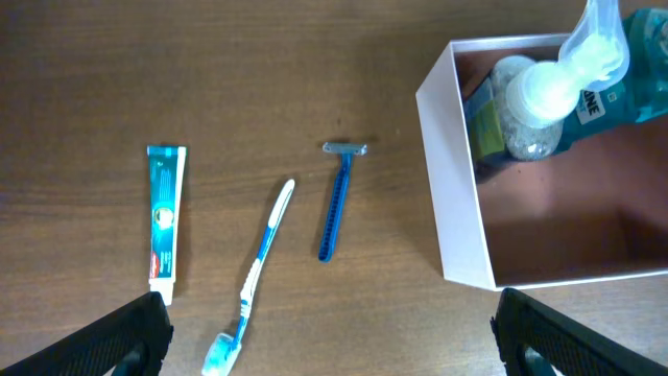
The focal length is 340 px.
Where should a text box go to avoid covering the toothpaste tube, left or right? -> right
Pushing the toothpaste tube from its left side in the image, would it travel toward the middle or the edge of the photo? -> the middle
